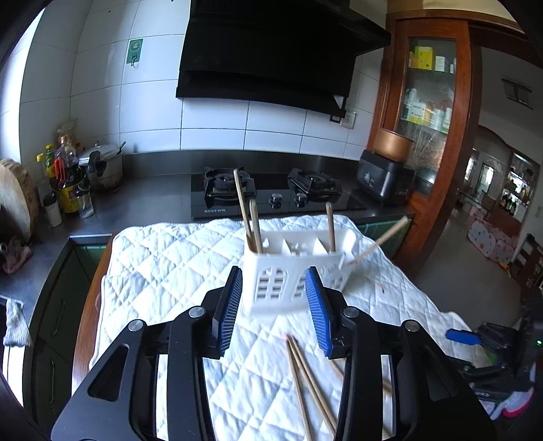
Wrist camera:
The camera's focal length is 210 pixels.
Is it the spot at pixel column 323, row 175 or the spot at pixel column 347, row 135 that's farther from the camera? spot at pixel column 347, row 135
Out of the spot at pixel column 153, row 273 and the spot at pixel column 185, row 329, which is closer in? spot at pixel column 185, row 329
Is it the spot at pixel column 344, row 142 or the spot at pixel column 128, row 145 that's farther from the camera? spot at pixel column 344, row 142
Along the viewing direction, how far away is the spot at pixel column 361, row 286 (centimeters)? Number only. 43.4
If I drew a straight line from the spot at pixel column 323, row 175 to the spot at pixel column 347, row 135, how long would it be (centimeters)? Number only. 40.7
